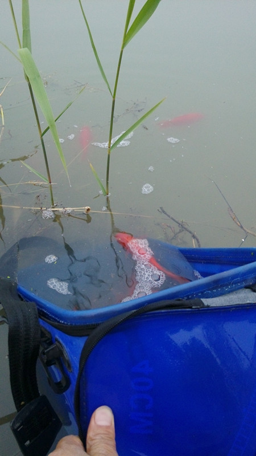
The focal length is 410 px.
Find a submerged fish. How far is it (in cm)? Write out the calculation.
Pixel: (145, 254)
Edges: (116, 233), (186, 283)
Apparent size = sqrt((186 - 116)^2 + (283 - 233)^2) = 86 px
True size: about 15.4 cm
Depth = focal length * true size / apparent size = 410 * 15.4 / 86 = 73.4 cm
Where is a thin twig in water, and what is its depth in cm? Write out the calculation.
Pixel: (182, 226)
Edges: (160, 207), (200, 243)
Apparent size = sqrt((200 - 160)^2 + (243 - 207)^2) = 54 px
True size: about 10.8 cm
Depth = focal length * true size / apparent size = 410 * 10.8 / 54 = 82.0 cm
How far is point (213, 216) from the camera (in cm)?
87.1
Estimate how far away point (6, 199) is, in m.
0.88
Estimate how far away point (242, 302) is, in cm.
47.3
